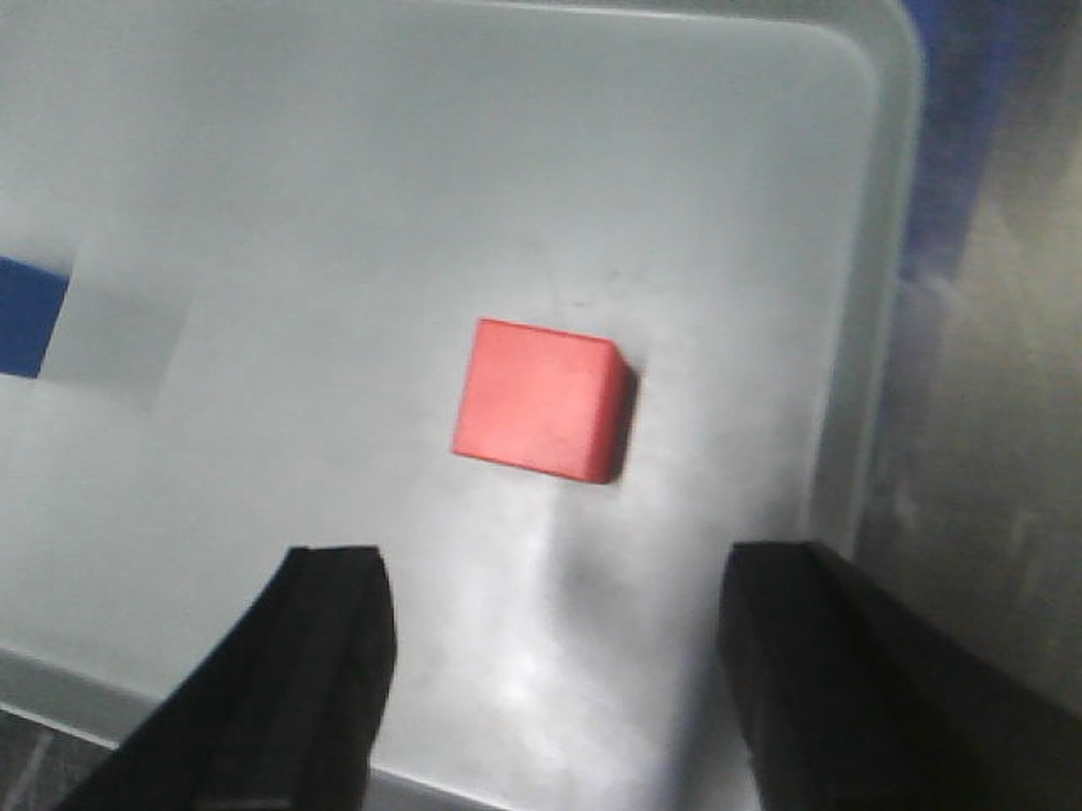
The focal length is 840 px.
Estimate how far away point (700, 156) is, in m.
0.239
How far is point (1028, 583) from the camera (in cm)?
20.8
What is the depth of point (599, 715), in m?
0.224
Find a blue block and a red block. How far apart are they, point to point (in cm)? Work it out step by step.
Blue block: pixel (31, 294), depth ≈ 27.2 cm
Red block: pixel (543, 397), depth ≈ 20.0 cm
Difference across the image ≈ 16.8 cm
Depth difference = 27.2 - 20.0 = 7.2 cm
Straight-line distance = √(difference across the image² + depth difference²) = √(16.8² + 7.2²) = 18.3 cm
